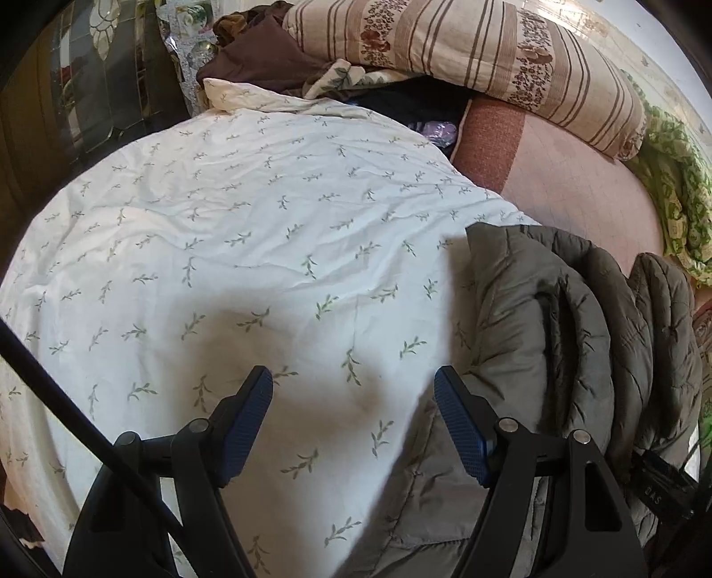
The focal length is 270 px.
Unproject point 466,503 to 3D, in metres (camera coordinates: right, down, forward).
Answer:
(0.065, 0.120, 0.116)

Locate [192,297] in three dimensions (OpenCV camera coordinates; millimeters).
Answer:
(-129, 0, 191)

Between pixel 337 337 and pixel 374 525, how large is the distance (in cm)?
13.5

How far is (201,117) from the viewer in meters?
0.395

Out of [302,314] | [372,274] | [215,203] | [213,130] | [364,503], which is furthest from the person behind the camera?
[213,130]

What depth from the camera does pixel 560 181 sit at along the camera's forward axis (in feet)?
1.176

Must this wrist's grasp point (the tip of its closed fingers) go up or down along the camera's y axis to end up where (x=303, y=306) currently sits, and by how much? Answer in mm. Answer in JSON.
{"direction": "up", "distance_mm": 28}

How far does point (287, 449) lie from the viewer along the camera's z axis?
0.474 ft

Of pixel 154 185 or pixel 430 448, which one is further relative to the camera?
pixel 154 185

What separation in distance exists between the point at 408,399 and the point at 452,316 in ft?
0.302

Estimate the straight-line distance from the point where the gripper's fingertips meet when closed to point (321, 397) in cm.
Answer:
5.4

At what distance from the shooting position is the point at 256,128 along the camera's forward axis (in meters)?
0.382

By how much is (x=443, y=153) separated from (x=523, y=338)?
17.49 inches

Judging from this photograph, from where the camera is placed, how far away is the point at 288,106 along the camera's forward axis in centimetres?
40.9

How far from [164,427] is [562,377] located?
265mm

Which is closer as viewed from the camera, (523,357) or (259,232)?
(523,357)

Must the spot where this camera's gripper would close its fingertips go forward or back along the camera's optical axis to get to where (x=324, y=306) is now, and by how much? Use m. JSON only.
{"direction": "forward", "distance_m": 0.081}

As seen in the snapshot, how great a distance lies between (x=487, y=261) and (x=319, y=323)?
0.507 feet

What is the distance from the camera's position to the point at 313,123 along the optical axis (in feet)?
1.302

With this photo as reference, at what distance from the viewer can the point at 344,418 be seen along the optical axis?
165 mm

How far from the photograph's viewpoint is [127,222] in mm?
221

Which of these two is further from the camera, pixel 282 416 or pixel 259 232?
pixel 259 232

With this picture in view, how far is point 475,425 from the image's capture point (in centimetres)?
7.0

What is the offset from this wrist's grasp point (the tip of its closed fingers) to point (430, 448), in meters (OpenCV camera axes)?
(0.046, 0.057, 0.014)

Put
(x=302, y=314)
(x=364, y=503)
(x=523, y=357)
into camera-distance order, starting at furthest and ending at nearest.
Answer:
(x=302, y=314), (x=523, y=357), (x=364, y=503)

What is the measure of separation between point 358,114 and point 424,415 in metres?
0.490

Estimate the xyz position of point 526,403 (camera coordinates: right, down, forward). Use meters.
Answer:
(0.113, 0.070, 0.145)
